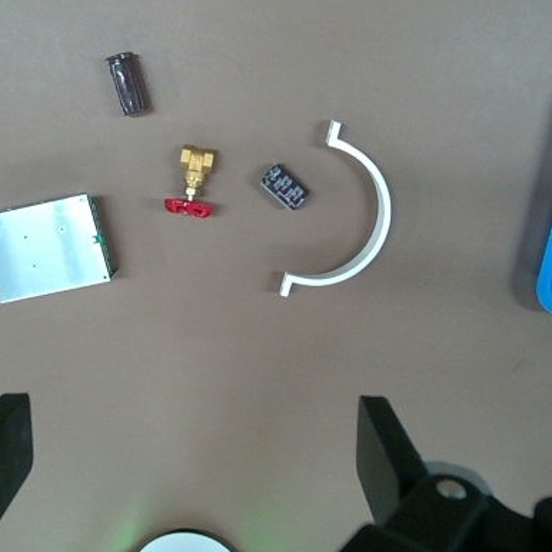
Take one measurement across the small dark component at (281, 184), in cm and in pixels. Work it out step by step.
Real size ≈ 5.0 cm
Edge pixels: (267, 172), (302, 203)
Size in pixels = sqrt((302 - 267)^2 + (203 - 172)^2) = 47 px
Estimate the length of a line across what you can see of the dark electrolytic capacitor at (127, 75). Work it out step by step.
Real size ≈ 6.2 cm
Edge pixels: (120, 53), (139, 112)
Size in pixels = sqrt((139 - 120)^2 + (112 - 53)^2) = 62 px
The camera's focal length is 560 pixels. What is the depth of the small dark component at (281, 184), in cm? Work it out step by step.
Distance from the camera = focal length * real size / size in pixels = 560 * 5.0 / 47 = 59.6 cm
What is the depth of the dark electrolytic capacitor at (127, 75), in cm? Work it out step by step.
Distance from the camera = focal length * real size / size in pixels = 560 * 6.2 / 62 = 56.0 cm
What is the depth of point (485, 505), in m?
0.101
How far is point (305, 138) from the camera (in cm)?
60.0
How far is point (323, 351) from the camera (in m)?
0.653
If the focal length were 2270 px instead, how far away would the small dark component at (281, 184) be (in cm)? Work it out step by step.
Distance from the camera = focal length * real size / size in pixels = 2270 * 5.0 / 47 = 241.5 cm
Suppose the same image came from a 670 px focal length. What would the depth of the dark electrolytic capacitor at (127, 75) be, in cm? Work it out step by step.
Distance from the camera = focal length * real size / size in pixels = 670 * 6.2 / 62 = 67.0 cm
